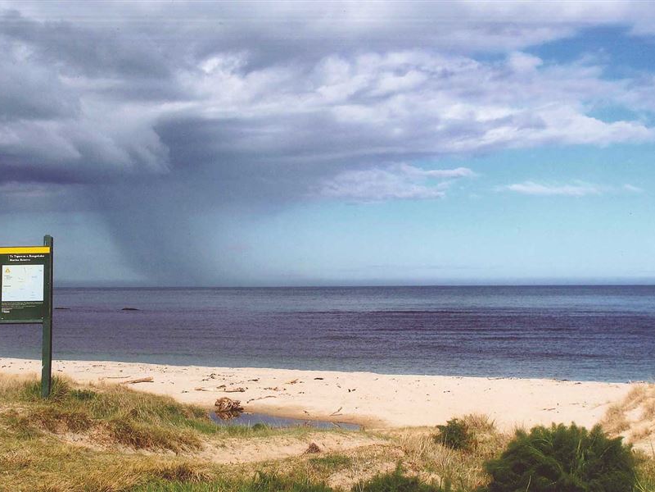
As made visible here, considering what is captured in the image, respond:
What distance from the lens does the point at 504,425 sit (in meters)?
14.7

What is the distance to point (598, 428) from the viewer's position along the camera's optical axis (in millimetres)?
6881

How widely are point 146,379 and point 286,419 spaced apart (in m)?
7.44

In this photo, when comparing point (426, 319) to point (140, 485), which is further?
point (426, 319)

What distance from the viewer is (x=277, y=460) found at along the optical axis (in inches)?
354

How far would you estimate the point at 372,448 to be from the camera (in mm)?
9875

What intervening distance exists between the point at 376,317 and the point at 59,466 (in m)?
69.0

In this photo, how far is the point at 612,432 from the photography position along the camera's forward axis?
13456mm

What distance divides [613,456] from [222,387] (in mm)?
15542

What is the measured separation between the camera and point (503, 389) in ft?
67.6

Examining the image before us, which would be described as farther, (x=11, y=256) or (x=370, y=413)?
(x=370, y=413)

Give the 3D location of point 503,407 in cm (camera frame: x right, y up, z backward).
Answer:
(465, -427, -1765)

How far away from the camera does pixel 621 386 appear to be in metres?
20.7

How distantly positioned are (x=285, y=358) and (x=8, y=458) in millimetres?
26112

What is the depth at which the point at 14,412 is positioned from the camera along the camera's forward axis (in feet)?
32.6

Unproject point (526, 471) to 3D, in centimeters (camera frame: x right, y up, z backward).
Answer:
(192, -217, -646)

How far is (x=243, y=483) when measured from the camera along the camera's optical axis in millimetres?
6788

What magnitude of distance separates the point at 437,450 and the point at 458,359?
24.1 m

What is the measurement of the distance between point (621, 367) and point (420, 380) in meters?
13.4

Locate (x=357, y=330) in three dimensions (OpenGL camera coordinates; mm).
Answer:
(2531, -7175, -56514)

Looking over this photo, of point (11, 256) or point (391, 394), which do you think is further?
point (391, 394)

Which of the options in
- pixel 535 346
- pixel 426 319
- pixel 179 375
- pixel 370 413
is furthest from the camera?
pixel 426 319

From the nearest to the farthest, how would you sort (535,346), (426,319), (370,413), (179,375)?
(370,413) → (179,375) → (535,346) → (426,319)
